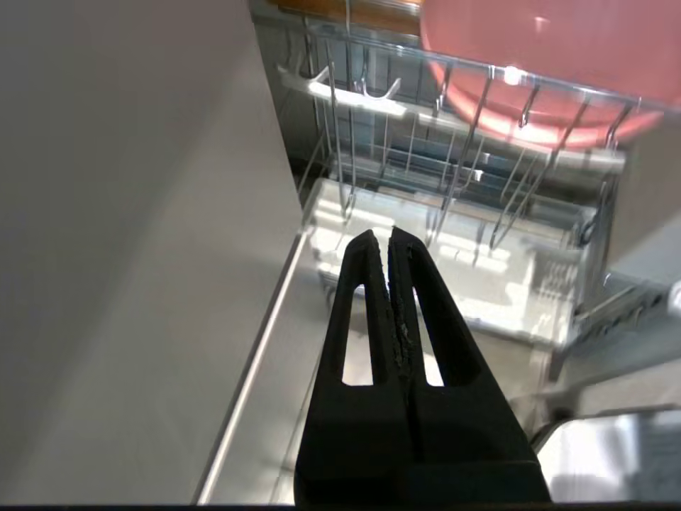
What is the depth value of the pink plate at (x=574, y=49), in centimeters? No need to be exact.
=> ~34cm
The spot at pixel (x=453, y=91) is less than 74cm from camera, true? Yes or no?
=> Yes
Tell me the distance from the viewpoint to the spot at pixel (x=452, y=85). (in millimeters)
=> ~382mm
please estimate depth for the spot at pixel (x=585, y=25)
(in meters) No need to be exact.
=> ~0.33m
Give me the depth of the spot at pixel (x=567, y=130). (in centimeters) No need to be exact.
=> ~36cm
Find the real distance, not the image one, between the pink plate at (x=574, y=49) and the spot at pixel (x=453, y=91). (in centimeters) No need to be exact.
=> ~9cm
